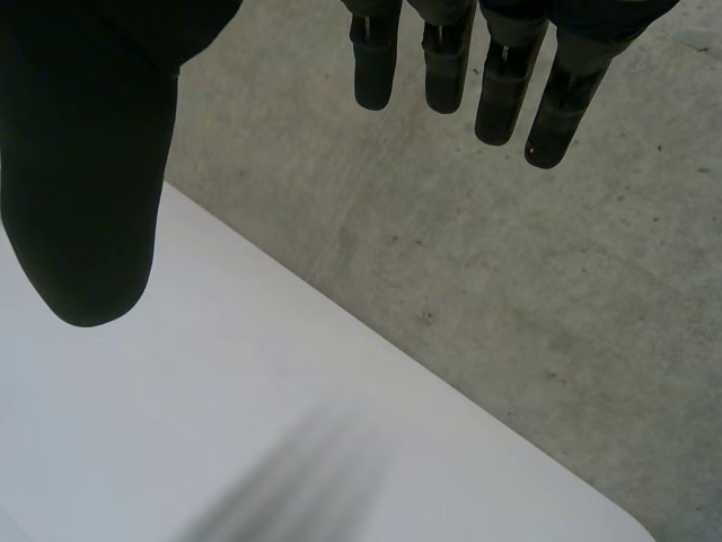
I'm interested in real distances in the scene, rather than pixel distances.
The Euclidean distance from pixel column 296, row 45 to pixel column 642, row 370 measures 72.7 cm.
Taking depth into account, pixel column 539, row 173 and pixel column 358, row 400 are 40.2 cm apart.
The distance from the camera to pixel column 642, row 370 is 61.6 cm.
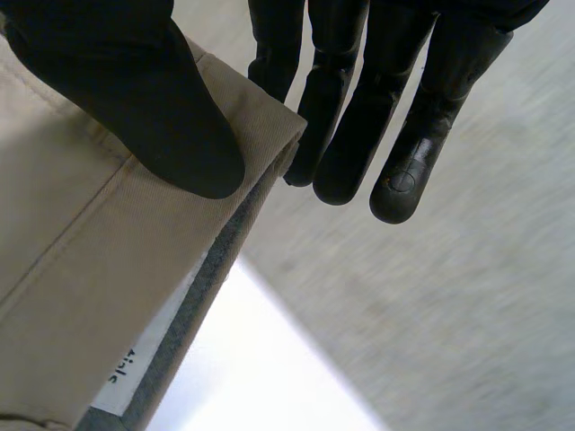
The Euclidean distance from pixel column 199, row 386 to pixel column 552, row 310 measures 62.0 cm.
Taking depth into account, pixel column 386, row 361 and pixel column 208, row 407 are 38.6 cm apart.
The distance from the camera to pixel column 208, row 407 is 48.6 cm.
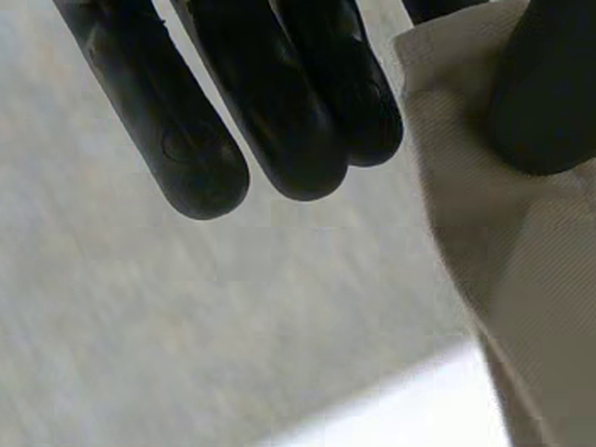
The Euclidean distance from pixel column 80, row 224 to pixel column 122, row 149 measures 8.6 cm.
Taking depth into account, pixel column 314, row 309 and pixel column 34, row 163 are 31.9 cm apart.
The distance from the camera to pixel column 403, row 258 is 74.2 cm.
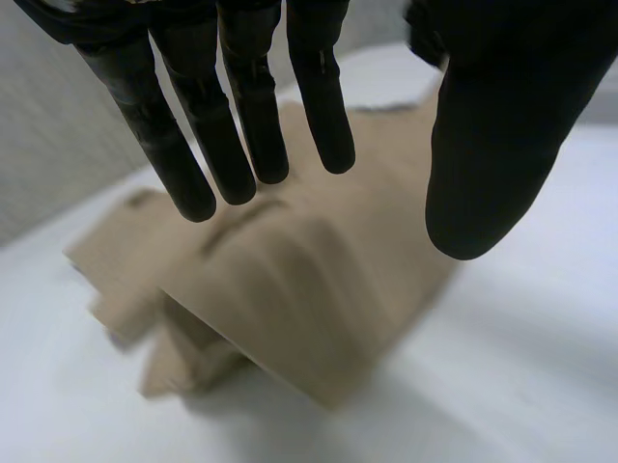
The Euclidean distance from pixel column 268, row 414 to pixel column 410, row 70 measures 61.4 cm.
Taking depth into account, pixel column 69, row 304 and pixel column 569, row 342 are 46.0 cm apart.
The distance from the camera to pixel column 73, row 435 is 27.1 cm.
